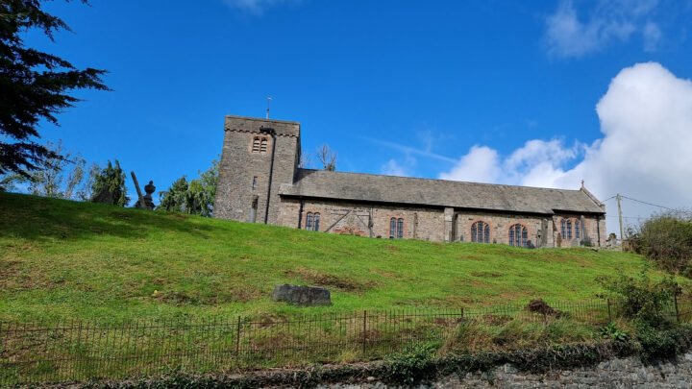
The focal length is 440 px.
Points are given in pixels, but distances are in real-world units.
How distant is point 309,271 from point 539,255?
18.6m

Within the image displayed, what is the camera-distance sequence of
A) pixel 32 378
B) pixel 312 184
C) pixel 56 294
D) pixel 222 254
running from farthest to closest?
pixel 312 184
pixel 222 254
pixel 56 294
pixel 32 378

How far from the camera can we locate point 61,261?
1703cm

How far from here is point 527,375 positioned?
446 inches

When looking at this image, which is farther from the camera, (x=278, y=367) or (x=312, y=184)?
(x=312, y=184)

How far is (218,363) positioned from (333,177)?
32933 mm

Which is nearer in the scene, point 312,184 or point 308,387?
point 308,387

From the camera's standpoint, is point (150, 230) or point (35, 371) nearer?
point (35, 371)

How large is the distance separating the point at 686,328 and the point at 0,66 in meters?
30.6

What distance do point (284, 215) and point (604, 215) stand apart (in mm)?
30132

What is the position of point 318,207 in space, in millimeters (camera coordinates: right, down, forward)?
(-2342, 1150, 37750)

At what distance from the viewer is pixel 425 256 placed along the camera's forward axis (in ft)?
86.5

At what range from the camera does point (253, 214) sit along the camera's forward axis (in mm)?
35375

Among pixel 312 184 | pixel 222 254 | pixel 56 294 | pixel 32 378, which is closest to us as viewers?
pixel 32 378

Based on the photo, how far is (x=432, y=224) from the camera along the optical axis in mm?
38875

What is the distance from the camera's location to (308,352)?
10.3 meters

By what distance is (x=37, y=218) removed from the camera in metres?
22.1

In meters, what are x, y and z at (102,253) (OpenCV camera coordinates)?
(-10.18, 2.45, 18.45)

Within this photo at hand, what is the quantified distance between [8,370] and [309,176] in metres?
33.1

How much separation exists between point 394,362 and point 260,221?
1131 inches

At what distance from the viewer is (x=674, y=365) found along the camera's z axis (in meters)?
13.4

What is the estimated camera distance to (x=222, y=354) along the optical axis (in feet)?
32.7

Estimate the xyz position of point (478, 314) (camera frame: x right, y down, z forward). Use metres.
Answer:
(4.13, 3.75, 13.79)
